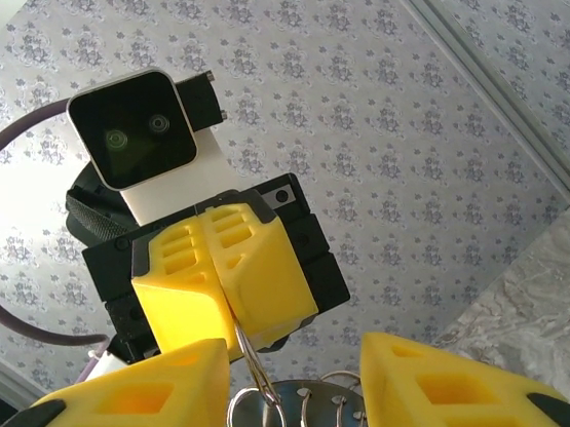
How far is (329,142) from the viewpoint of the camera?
74.1 cm

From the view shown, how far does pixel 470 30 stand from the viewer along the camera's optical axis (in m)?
0.679

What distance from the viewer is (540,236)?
0.750 metres

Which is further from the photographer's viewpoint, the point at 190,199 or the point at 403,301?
the point at 403,301

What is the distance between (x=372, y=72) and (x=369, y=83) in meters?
0.021

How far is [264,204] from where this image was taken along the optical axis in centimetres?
14.6

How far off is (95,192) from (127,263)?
87 mm

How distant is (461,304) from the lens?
2.739 feet

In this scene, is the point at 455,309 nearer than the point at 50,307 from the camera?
No

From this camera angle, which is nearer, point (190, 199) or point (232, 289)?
point (232, 289)

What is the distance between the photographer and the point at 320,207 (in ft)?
2.503

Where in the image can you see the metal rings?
[257,412]

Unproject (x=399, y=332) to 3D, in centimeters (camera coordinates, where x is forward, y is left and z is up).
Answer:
(83.2, -23.6, -24.5)

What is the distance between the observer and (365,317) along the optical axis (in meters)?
0.817

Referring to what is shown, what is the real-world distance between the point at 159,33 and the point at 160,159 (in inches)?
23.52

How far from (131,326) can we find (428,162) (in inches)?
27.58

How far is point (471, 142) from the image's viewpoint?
767 millimetres

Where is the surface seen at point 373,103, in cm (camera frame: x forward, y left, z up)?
(73.5, -16.3, 20.5)
